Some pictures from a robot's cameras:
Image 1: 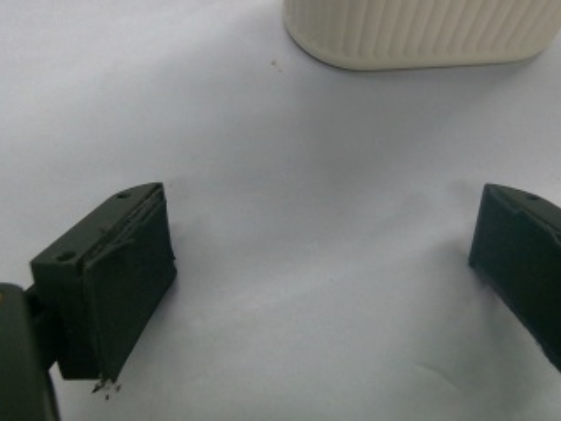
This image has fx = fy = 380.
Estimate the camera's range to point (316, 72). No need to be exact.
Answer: 13 cm.
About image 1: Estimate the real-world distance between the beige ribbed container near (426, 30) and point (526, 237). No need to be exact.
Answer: 8 cm.
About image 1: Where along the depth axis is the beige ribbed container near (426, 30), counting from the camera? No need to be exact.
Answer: 12 cm.
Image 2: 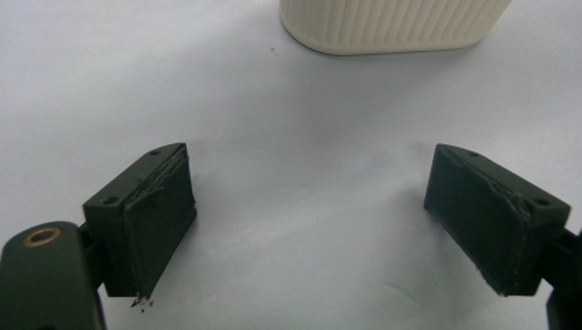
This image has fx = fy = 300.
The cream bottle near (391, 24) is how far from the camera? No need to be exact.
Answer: 12 cm.
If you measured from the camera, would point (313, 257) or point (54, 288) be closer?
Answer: Point (54, 288).
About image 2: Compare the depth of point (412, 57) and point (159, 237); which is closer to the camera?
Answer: Point (159, 237).
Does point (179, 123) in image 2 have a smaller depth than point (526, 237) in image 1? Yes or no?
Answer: No.
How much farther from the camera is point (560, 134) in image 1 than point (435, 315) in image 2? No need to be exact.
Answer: 3 cm.
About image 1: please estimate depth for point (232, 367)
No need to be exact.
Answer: 9 cm.
